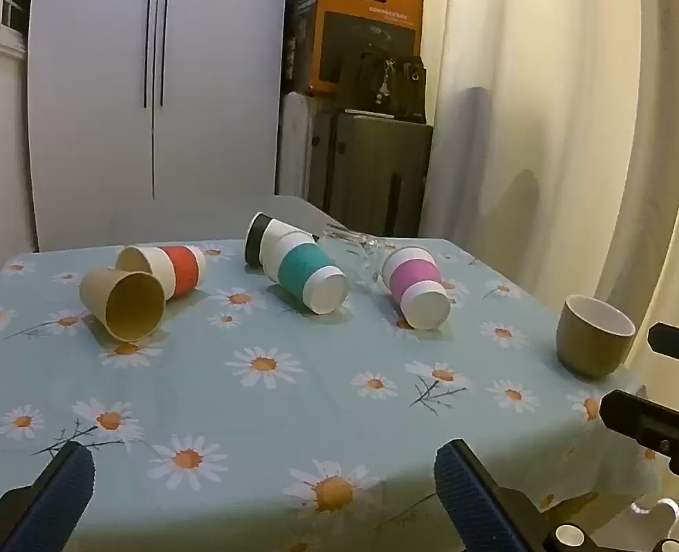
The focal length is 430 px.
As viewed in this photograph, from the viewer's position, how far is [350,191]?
1349 mm

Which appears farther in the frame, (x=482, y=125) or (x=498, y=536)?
(x=482, y=125)

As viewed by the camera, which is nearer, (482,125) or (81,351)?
(81,351)

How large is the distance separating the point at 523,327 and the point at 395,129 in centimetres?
94.2

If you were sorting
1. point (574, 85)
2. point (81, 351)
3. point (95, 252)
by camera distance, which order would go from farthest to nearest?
1. point (574, 85)
2. point (95, 252)
3. point (81, 351)

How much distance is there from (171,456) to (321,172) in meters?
1.29

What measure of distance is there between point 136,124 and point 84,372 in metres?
1.39

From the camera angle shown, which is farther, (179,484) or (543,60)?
(543,60)

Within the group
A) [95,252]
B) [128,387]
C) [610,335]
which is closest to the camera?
[128,387]

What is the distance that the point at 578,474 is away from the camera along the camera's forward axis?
1.314 feet

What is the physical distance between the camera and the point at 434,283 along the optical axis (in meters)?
0.47

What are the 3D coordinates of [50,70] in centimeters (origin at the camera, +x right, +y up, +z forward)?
(-101.6, 81.2, 118.7)

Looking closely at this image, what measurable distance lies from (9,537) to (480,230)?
1277 mm

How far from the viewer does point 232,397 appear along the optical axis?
328 millimetres

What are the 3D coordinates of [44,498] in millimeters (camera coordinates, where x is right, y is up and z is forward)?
(-61, -46, 65)

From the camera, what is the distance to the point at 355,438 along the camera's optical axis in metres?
0.31

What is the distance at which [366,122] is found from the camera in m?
1.27

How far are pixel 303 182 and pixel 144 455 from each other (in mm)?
1404

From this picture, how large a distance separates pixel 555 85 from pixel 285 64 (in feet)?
3.45

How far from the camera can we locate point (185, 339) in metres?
0.40

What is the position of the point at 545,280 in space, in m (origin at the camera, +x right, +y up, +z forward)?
(0.574, 0.002, 1.091)

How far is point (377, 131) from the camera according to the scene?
129.0 centimetres

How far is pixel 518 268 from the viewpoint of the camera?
1.21 m
